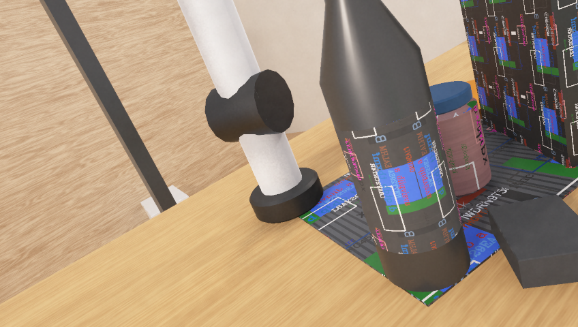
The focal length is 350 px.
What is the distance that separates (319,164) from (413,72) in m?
0.415

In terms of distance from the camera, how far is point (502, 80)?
1.441 ft

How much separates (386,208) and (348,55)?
11.7 centimetres

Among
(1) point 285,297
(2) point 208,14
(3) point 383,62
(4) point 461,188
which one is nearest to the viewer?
(3) point 383,62

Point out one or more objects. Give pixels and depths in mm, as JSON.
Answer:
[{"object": "box", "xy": [538, 240], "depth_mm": 261}]

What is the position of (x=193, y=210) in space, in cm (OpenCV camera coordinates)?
(-18.0, 9.0, 66.5)

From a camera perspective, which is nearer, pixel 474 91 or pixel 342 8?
pixel 342 8

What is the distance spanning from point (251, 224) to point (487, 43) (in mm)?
399

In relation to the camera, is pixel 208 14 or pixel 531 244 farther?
pixel 208 14

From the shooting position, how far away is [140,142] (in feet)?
4.602

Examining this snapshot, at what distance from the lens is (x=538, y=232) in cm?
26.7

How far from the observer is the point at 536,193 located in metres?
0.351

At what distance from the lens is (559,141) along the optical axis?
366 mm

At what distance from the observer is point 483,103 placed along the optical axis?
51.2 centimetres

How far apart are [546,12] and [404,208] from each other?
9.25 inches

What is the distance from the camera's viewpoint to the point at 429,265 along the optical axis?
279 mm

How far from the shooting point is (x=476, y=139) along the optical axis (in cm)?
36.6

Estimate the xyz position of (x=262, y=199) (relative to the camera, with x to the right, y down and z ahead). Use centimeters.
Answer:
(-3.8, 5.2, 49.7)
